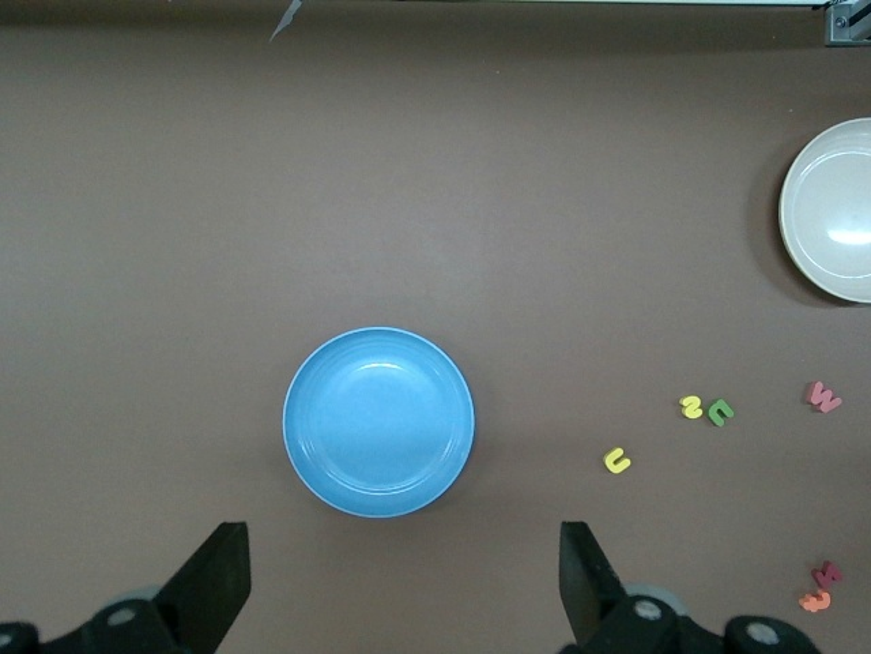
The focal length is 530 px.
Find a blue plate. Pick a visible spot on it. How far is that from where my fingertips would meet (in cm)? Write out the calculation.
Where the fingertips would meet: pixel (406, 532), depth: about 16.4 cm
Blue plate: pixel (379, 412), depth: about 56.1 cm
Forward = object depth - fingertip depth = 56.1 - 16.4 = 39.7 cm
Right of the fingertips: about -5.4 cm
Down from the fingertips: about 2.2 cm
Total distance = sqrt(forward^2 + right^2 + down^2) = sqrt(39.7^2 + (-5.4)^2 + 2.2^2) = 40.1 cm
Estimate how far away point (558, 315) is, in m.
0.572
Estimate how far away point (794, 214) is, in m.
0.569
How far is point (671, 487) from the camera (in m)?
0.578
